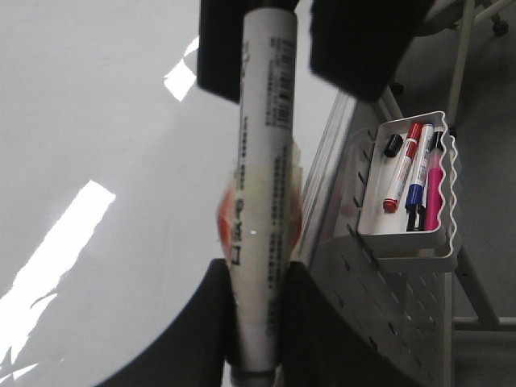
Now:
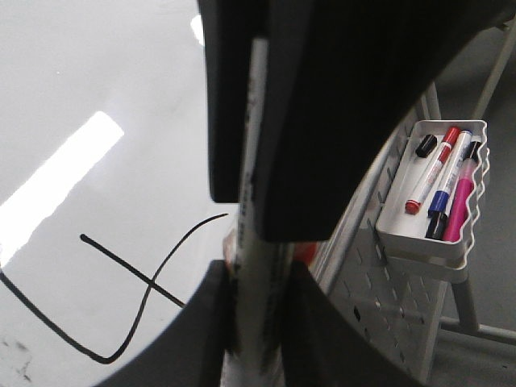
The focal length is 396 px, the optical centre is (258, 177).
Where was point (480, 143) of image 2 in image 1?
[442, 132]
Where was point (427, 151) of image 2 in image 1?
[395, 150]
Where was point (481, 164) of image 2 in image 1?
[448, 152]
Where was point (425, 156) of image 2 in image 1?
[394, 156]
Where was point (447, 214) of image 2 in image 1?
[423, 205]
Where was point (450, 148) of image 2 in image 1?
[416, 143]
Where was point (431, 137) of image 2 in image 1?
[396, 136]
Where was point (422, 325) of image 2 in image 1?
[434, 328]
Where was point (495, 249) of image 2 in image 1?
[498, 239]
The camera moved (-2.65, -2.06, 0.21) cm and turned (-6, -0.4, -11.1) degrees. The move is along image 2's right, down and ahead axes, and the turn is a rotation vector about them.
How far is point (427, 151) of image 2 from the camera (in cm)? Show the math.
In image 1: (395, 150)
Lens distortion: small
Corrected for the turn = (395, 150) rotated by (6, 0.4, 11.1) degrees = (406, 136)
Shift in x = 406 - 427 = -21 px
Pixels from centre = 406 - 258 = 148 px
Depth = (focal length * move right - pixels from centre * move ahead) / shift = (396 * (-2.65) - 148 * 0.21) / (-21) = (-1049.4 - 31.08) / (-21) = -1080.48 / (-21) = 51.5 cm
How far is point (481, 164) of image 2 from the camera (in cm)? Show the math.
In image 1: (448, 152)
Lens distortion: small
Corrected for the turn = (448, 152) rotated by (6, 0.4, 11.1) degrees = (458, 148)
Shift in x = 458 - 481 = -23 px
Pixels from centre = 458 - 258 = 200 px
Depth = (focal length * move right - pixels from centre * move ahead) / shift = (396 * (-2.65) - 200 * 0.21) / (-23) = (-1049.4 - 42) / (-23) = -1091.4 / (-23) = 47.5 cm
